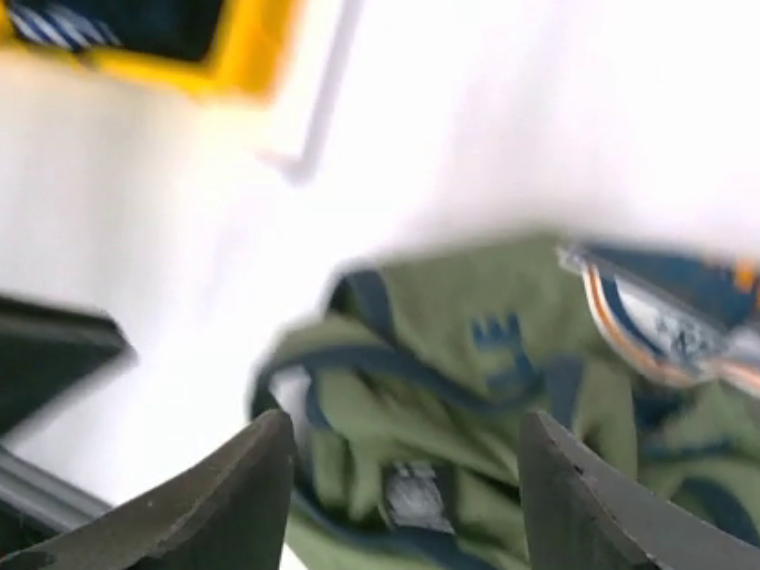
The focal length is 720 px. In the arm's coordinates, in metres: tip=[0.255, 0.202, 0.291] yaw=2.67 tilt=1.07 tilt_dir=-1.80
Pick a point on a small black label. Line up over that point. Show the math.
Small black label: at (415, 488)
Where the gripper would land: (604, 428)
Offset right in the image ≈ -0.088 m
Offset up in the image ≈ -0.032 m
Image right, in the arm's axes = (cos(yaw), sin(yaw)) = (cos(2.67), sin(2.67)) = (-0.891, 0.454)
Image up, in the arm's axes = (-sin(yaw), cos(yaw)) = (-0.454, -0.891)
Move = offset right × image right + offset up × image up = -0.088 × (-0.891, 0.454) + (-0.032) × (-0.454, -0.891) = (0.093, -0.011) m
Goal = tip + move = (0.255, 0.202) + (0.093, -0.011) = (0.348, 0.191) m
Length of the move = √(0.093² + (-0.011)²) = 0.094 m
Already lined up (within 0.02 m)? 0.094 ≥ 0.02, so no
